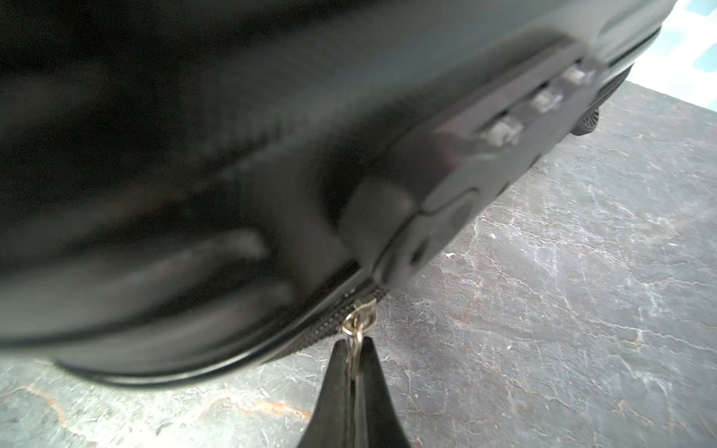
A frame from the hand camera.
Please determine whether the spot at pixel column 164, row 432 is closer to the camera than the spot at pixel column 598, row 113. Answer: Yep
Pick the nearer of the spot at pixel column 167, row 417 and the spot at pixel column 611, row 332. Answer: The spot at pixel column 167, row 417
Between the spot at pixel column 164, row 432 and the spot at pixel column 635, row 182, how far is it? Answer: Approximately 0.469m
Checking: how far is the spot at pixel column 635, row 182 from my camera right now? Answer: Approximately 0.278m
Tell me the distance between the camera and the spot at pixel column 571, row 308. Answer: Approximately 0.203m
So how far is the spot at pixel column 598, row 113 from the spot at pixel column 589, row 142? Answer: Approximately 0.063m
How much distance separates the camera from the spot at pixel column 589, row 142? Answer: Approximately 0.306m
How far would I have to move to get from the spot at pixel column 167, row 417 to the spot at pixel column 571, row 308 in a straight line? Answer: Approximately 0.297m
